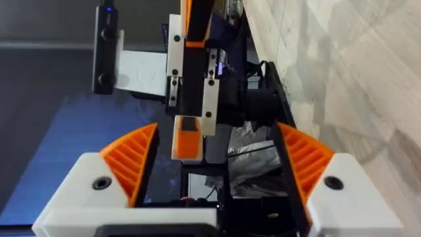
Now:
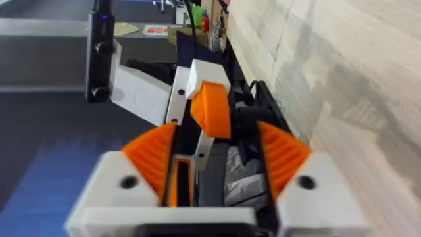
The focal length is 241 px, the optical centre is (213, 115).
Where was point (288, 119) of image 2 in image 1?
[291, 106]
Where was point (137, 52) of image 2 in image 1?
[153, 10]
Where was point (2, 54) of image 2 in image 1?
[22, 10]
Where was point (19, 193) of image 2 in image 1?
[49, 144]
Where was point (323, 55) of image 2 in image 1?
[326, 53]
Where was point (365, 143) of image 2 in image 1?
[350, 143]
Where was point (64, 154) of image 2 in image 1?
[86, 110]
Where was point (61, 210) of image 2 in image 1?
hidden
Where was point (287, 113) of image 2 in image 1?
[291, 99]
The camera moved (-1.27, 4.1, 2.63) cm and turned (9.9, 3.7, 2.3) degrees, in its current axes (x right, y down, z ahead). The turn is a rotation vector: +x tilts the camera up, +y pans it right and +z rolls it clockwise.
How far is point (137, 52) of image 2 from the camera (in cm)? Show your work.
Match in image 1: (153, 10)
Lens distortion: small
With the camera's turn undone = (153, 10) rotated by (-9.9, -3.7, -2.3) degrees = (137, 58)
Disparity in y = 58 - 52 = 6 px, too small to triangulate
Estimated depth ~ 208.6 cm
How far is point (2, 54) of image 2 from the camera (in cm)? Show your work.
Match in image 1: (22, 10)
Lens distortion: small
With the camera's turn undone = (22, 10) rotated by (-9.9, -3.7, -2.3) degrees = (4, 60)
Disparity in y = 60 - 54 = 6 px, too small to triangulate
Estimated depth ~ 200.3 cm
